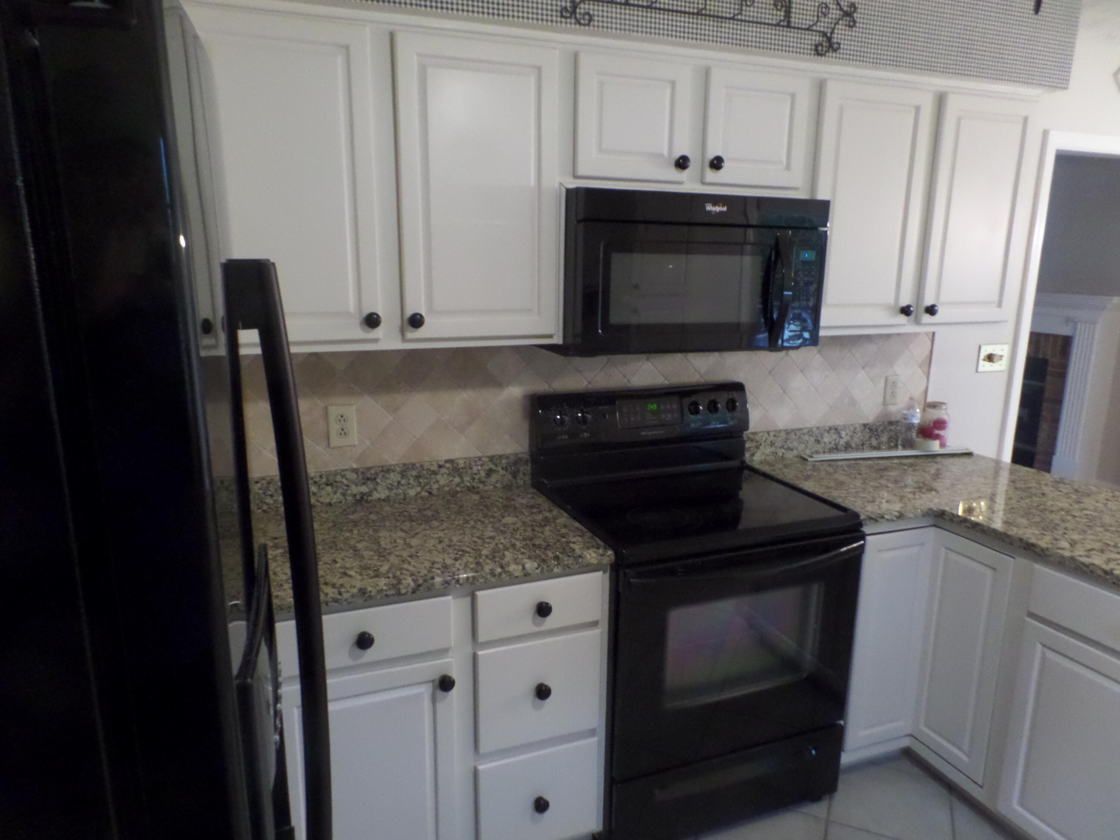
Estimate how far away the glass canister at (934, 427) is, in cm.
292.5
